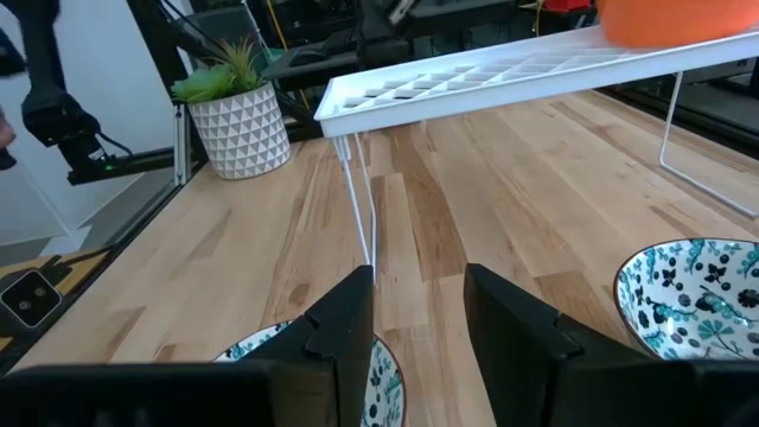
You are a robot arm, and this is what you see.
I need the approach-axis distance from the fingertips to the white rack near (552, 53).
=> Roughly 26.3 cm
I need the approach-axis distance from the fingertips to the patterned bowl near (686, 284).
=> Roughly 10.7 cm
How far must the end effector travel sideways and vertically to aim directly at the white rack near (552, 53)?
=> 13.4 cm right, 7.0 cm up
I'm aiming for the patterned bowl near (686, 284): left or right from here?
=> Right
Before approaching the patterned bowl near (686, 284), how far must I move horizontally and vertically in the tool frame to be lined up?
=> 17.4 cm right, 6.7 cm down
